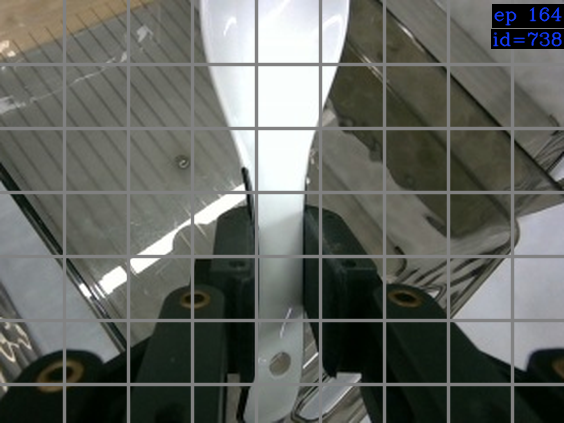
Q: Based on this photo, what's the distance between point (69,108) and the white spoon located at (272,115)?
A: Approximately 6.6 inches.
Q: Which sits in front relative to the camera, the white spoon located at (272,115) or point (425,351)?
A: Point (425,351).
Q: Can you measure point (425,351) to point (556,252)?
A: Approximately 10.8 inches.
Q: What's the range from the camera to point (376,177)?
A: Approximately 9.4 inches.
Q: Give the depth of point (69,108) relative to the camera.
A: Approximately 8.0 inches.
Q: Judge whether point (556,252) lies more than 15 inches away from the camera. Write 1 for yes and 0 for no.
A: 0
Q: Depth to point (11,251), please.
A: Approximately 6.8 inches.
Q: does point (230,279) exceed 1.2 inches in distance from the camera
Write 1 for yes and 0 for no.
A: 1
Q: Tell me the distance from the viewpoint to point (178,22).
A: Approximately 9.6 inches.
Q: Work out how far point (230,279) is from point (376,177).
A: Approximately 7.2 inches.
